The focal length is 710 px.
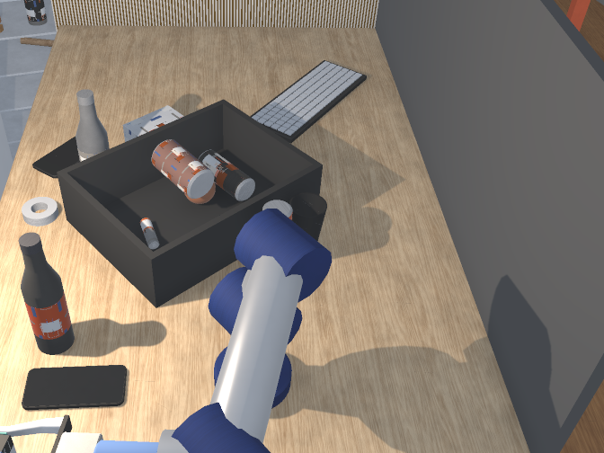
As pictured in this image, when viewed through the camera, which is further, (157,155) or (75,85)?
(75,85)

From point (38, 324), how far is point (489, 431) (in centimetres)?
71.6

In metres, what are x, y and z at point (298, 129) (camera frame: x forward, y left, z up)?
(1.637, 0.007, 0.223)

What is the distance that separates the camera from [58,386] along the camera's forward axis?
1.089m

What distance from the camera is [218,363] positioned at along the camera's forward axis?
1.110 meters

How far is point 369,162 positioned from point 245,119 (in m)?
0.303

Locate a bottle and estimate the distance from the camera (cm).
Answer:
(44, 298), 105.3 cm

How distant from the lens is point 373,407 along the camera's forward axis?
3.649ft

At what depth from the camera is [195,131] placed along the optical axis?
1.489m

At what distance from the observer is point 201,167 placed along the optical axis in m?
1.334

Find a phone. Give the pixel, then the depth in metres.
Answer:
(75,387), 1.089 metres

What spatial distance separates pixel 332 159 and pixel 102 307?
62.2 centimetres

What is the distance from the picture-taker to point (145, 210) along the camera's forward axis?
1.411 meters

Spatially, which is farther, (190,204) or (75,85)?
(75,85)

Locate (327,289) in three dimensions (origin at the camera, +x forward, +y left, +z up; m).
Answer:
(1.291, -0.046, -0.115)

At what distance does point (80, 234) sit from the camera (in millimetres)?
1353

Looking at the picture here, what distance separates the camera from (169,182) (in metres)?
1.483

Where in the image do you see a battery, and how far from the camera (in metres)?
(149, 233), 1.334 metres

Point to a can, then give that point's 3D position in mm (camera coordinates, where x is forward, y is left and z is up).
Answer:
(228,175), at (1432, 148, 103)

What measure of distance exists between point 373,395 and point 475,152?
47.2 cm
